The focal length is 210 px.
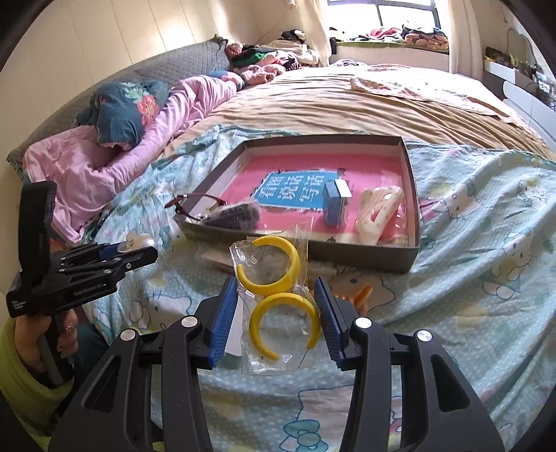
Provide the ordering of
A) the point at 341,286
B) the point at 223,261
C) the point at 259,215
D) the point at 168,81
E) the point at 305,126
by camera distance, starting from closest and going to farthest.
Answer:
the point at 341,286 → the point at 223,261 → the point at 259,215 → the point at 305,126 → the point at 168,81

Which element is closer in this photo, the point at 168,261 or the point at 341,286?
the point at 341,286

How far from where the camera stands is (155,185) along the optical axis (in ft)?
1.565

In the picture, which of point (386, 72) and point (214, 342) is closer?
point (214, 342)

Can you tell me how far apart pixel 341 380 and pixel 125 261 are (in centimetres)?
21.3

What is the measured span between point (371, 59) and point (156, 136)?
2.563 metres

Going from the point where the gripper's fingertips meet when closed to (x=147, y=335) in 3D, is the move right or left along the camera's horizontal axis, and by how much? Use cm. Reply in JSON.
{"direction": "left", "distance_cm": 5.4}

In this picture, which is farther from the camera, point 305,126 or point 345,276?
point 305,126

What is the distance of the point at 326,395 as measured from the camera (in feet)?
0.396

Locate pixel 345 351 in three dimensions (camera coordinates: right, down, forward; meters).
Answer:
(0.025, 0.044, 0.064)

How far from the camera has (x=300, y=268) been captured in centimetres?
11.6

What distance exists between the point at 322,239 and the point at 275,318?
0.141 meters

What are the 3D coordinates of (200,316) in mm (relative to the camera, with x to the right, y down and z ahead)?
(-32, 38, 82)

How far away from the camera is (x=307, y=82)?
92.1cm

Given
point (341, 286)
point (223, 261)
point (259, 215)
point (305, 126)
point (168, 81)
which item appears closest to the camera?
point (341, 286)

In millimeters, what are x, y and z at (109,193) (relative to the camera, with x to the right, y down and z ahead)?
(-483, -103, 476)

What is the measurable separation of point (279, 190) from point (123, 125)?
53.8 cm

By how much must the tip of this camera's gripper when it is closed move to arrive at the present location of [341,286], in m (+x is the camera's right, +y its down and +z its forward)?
(0.061, 0.018, 0.060)

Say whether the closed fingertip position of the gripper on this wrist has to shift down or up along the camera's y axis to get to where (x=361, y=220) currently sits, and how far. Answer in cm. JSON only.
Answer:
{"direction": "up", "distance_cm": 4.5}

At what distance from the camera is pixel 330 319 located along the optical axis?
0.083m

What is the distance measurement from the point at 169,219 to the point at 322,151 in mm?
295

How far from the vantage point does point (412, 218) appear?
19.2 cm

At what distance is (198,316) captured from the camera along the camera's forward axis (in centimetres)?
8.2

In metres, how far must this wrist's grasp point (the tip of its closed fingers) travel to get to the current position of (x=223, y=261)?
0.113

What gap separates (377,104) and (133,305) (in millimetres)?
730

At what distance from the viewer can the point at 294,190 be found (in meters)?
0.300

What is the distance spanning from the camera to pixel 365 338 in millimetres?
65
